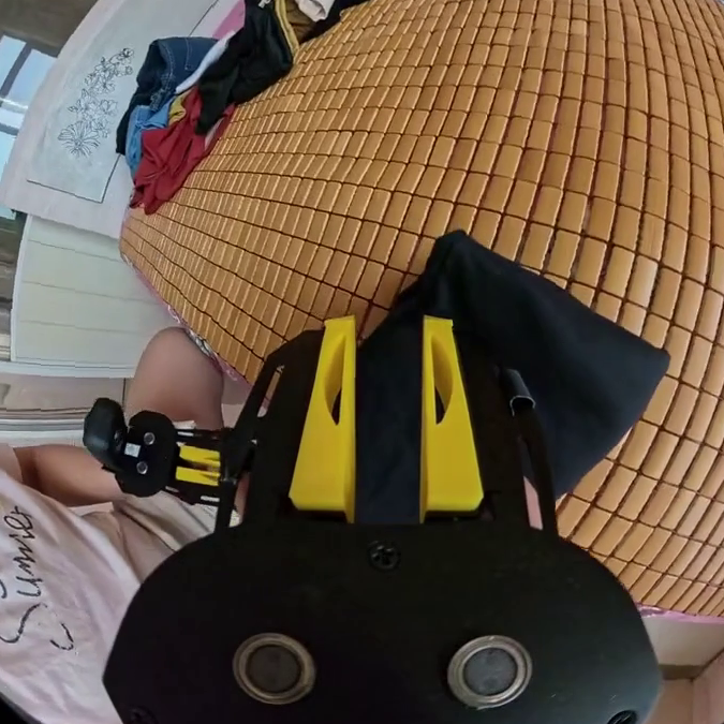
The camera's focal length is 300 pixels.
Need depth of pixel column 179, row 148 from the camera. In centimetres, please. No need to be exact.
Approximately 51 cm

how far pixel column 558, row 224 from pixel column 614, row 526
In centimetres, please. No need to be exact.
Approximately 25 cm

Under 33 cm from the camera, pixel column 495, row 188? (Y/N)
Y

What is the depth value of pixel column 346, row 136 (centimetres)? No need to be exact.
Approximately 29 cm

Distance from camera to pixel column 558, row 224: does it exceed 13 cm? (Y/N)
Y

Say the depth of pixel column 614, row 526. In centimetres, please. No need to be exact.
Approximately 17 cm

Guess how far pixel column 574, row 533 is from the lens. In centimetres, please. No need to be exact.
Approximately 19 cm

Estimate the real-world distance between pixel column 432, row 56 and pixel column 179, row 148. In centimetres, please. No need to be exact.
Approximately 60 cm

